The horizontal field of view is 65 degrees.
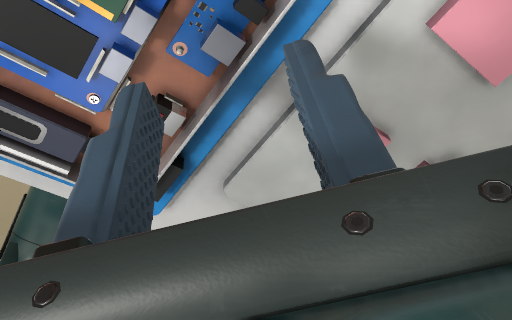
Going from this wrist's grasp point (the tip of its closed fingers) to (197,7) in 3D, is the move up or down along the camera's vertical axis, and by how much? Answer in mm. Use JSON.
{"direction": "up", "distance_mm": 39}

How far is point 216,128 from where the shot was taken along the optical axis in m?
0.222

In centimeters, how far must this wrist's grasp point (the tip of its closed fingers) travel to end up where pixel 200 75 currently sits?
5.3

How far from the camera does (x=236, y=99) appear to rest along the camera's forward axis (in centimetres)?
21.2

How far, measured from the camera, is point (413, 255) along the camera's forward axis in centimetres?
5.5

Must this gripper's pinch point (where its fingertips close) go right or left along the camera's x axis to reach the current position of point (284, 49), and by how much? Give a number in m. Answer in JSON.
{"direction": "right", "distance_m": 0.023}

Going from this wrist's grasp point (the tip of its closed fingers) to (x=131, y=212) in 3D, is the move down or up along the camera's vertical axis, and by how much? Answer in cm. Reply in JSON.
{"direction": "down", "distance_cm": 4.1}

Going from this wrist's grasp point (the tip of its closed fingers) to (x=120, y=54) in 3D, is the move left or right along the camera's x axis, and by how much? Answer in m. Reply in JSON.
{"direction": "left", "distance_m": 0.046}

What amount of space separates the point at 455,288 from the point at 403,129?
20.4 cm

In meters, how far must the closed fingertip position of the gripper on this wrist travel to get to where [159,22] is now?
0.055

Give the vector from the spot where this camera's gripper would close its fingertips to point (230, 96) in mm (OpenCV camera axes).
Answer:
(0, -6, 61)

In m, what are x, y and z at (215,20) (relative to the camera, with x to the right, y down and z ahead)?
(-0.018, -0.062, 0.178)

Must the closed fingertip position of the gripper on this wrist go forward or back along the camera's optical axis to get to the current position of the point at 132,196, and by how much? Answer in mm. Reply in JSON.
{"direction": "back", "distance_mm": 41}

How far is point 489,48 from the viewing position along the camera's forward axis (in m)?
0.204

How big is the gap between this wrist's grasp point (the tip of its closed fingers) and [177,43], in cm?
4.8

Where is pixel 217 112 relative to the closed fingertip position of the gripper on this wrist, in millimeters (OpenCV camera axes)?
(-7, 2, 66)

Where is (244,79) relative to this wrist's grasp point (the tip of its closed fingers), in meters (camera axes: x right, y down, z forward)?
(0.007, -0.014, 0.055)

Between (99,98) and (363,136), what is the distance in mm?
143

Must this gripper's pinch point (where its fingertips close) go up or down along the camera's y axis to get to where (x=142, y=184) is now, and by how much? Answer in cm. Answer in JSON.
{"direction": "down", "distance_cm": 3.5}
